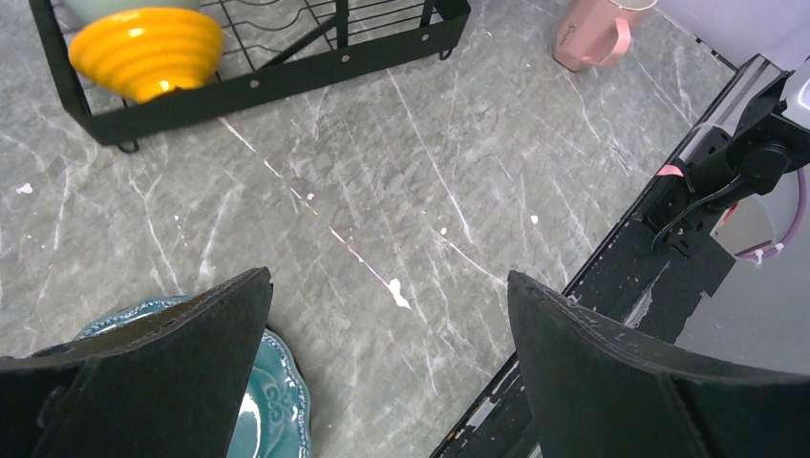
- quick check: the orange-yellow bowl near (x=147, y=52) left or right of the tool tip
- left
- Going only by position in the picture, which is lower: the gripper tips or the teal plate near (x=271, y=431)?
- The teal plate near (x=271, y=431).
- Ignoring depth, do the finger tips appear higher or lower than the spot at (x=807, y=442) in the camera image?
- Higher.
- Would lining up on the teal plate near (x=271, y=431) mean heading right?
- No.
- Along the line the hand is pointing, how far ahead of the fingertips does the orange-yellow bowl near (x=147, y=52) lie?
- 9.5 inches forward.
